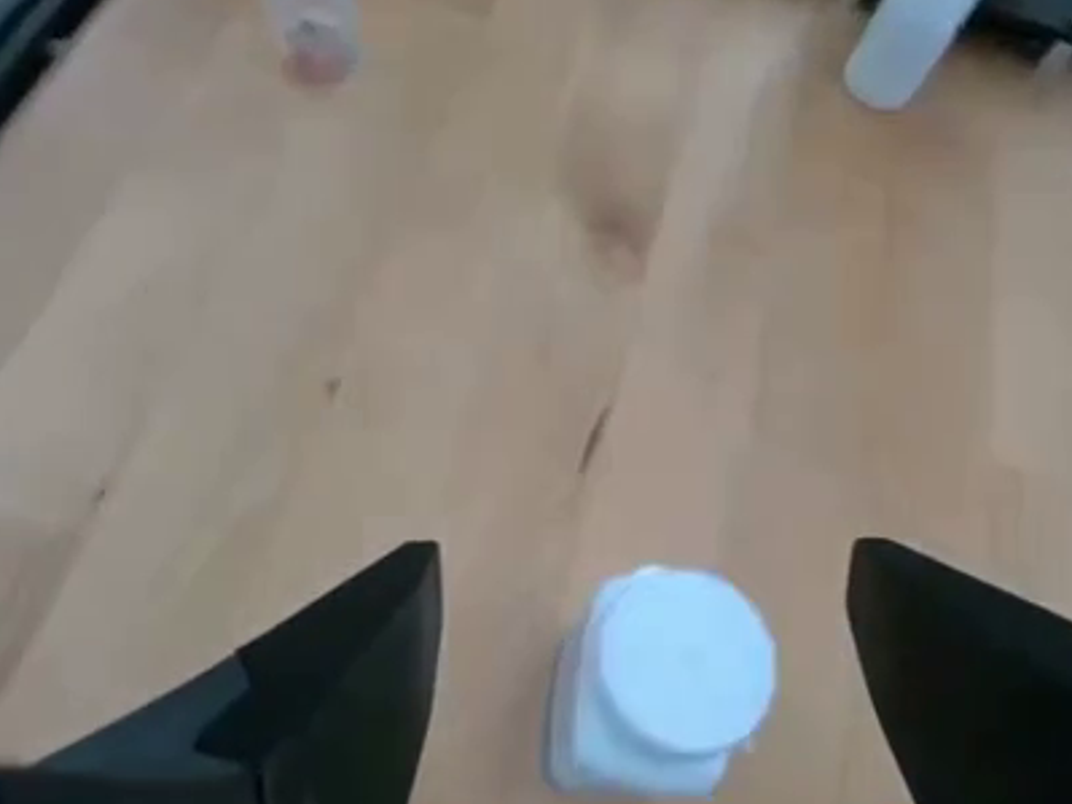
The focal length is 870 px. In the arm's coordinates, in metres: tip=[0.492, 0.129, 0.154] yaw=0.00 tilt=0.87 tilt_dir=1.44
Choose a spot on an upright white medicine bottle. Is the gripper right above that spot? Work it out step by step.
Upright white medicine bottle: pixel (662, 684)
Where the gripper would land: (525, 763)
Error right in the image ≈ 0.020 m
Error up in the image ≈ 0.005 m
Image right, in the arm's axes = (cos(yaw), sin(yaw)) = (cos(0.00), sin(0.00)) = (1.000, 0.000)
Image up, in the arm's axes = (-sin(yaw), cos(yaw)) = (0.000, 1.000)
Move = error right × image right + error up × image up = 0.020 × (1.000, 0.000) + 0.005 × (0.000, 1.000) = (0.020, 0.005) m
Goal = tip + move = (0.492, 0.129) + (0.020, 0.005) = (0.512, 0.134) m
Length of the move = √(0.020² + 0.005²) = 0.021 m
Lined up (within 0.02 m)? 0.021 ≥ 0.02, so no
